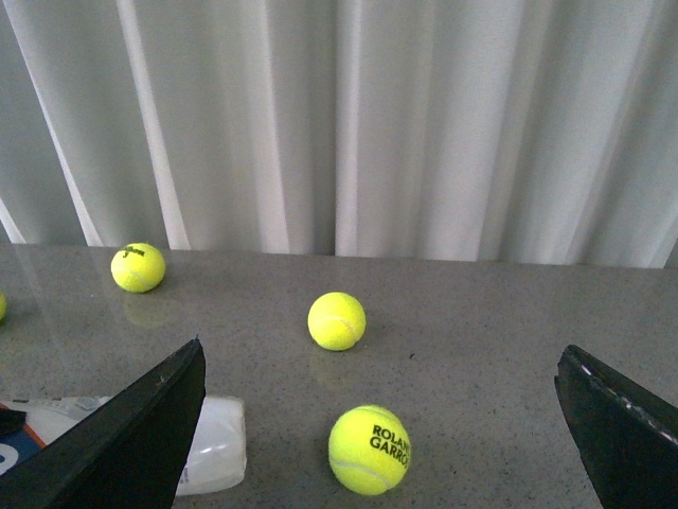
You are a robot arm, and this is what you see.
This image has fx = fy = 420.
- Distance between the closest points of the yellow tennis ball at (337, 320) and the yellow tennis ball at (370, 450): 0.12 meters
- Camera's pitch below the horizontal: 29 degrees
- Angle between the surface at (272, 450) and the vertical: 90 degrees
